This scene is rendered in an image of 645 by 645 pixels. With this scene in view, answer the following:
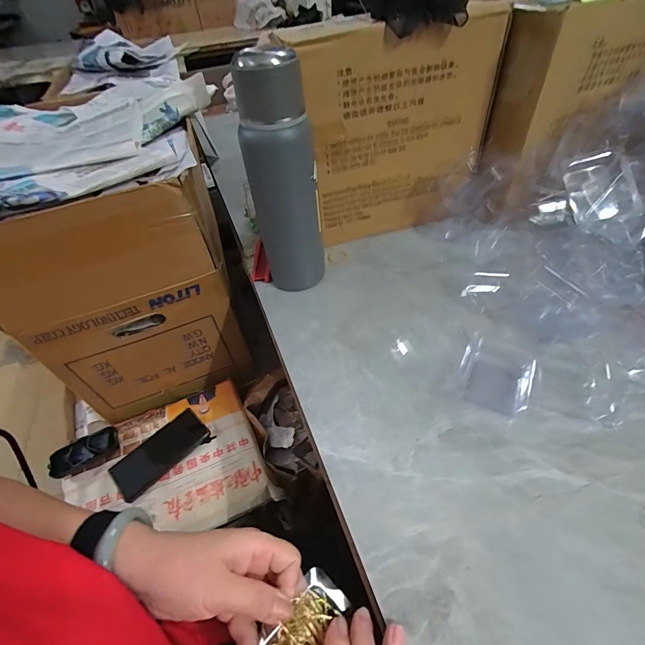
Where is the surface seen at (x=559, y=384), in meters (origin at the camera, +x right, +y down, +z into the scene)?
(0.252, 0.066, 0.366)

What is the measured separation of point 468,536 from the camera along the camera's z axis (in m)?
0.279

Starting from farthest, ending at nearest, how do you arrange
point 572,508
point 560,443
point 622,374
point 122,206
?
point 122,206
point 622,374
point 560,443
point 572,508

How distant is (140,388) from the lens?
68.4cm

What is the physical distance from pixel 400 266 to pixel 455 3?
1.018 ft

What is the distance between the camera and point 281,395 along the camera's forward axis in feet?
2.389

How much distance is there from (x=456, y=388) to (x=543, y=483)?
0.111 metres

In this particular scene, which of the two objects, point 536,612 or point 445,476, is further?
point 445,476

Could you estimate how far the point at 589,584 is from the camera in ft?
0.829

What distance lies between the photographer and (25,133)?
644 millimetres

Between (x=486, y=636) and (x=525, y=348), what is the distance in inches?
10.78

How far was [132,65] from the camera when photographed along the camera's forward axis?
0.963 meters

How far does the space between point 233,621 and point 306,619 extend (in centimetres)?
5.7

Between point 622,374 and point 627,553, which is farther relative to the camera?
point 622,374

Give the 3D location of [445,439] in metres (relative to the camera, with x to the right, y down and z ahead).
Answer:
(0.119, 0.114, 0.335)

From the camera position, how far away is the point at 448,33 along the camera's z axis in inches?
15.88

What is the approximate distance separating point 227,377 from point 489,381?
0.553 m

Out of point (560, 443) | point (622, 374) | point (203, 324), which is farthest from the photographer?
point (203, 324)

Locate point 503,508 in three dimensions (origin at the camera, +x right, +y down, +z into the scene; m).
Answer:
(0.152, 0.157, 0.290)

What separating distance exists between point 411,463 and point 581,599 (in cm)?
14.3

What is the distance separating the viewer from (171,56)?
3.384 ft

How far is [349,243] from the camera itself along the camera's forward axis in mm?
568

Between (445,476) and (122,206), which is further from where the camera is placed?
(122,206)
